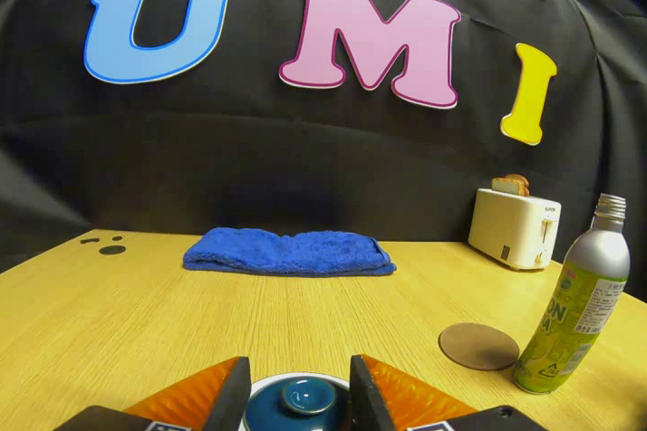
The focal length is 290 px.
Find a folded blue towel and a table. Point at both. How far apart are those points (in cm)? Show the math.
Folded blue towel: pixel (289, 252), depth ≈ 50.1 cm
Table: pixel (103, 321), depth ≈ 24.8 cm
Difference in the image plane ≈ 20.3 cm
Depth difference = 50.1 - 24.8 = 25.3 cm
Distance = √(difference in the image plane² + depth difference²) = √(20.3² + 25.3²) = 32.4 cm
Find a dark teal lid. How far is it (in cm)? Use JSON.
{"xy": [302, 418], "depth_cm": 10.5}
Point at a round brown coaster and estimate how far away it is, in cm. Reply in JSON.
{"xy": [478, 346], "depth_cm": 23.7}
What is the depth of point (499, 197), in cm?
55.0
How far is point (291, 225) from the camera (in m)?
0.610
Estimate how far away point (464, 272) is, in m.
0.475
